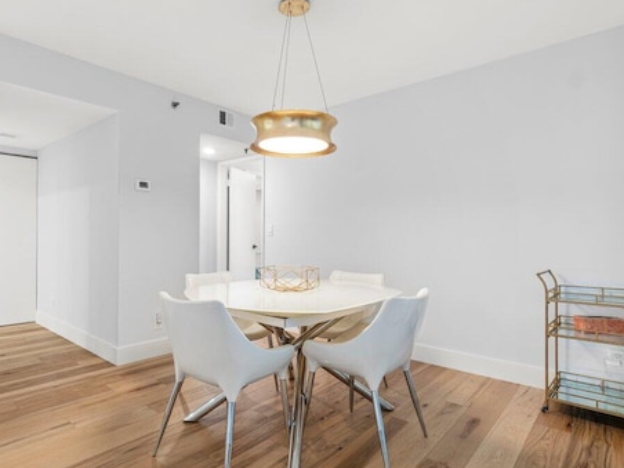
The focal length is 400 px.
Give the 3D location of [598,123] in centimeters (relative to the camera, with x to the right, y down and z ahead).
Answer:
(182, -71, 289)

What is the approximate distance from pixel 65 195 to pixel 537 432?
14.2 feet

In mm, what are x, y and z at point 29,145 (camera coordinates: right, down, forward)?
(-3218, -1009, 4221)

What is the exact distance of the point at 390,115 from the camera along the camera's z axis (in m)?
3.78

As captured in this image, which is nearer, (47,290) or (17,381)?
(17,381)

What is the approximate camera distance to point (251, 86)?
11.7ft

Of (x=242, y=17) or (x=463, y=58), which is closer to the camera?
(x=242, y=17)

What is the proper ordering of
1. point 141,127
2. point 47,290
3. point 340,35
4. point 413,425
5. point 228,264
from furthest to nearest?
point 228,264 → point 47,290 → point 141,127 → point 340,35 → point 413,425

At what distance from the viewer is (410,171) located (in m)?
3.65

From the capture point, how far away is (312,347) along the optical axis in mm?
1961

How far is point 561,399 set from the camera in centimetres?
258

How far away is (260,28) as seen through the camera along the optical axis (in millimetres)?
2609

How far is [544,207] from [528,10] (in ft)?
4.20

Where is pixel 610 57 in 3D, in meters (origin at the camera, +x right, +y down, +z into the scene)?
(1.87, -1.12, 2.87)

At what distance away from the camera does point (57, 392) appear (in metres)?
2.53

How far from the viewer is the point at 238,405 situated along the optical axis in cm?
251

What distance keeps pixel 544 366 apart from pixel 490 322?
0.46 metres

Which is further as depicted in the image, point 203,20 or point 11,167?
point 11,167

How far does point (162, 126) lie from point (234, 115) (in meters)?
0.93

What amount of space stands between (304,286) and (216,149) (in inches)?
112

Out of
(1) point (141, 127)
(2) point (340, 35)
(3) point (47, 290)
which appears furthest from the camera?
(3) point (47, 290)

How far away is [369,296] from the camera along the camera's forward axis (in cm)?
227

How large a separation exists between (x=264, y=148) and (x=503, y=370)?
95.0 inches
